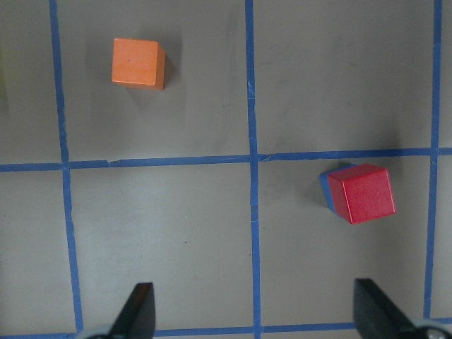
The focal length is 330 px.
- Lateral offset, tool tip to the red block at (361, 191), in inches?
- Roughly 5.0 inches right.
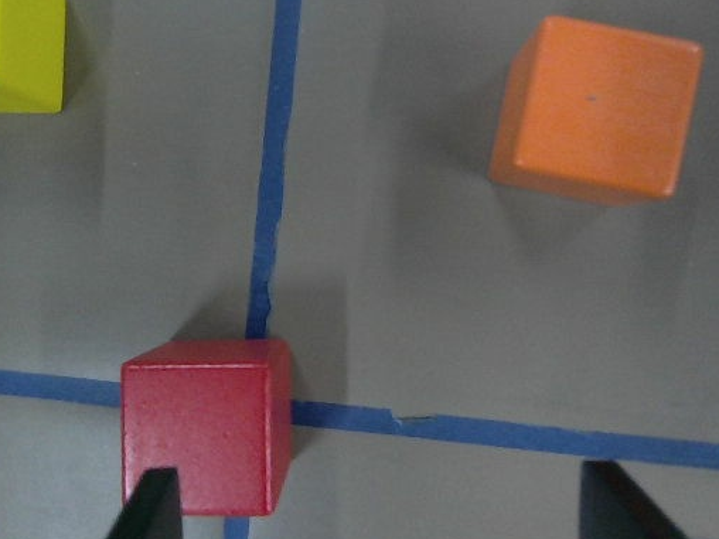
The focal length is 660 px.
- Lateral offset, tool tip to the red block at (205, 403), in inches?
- Roughly 2.0 inches left.
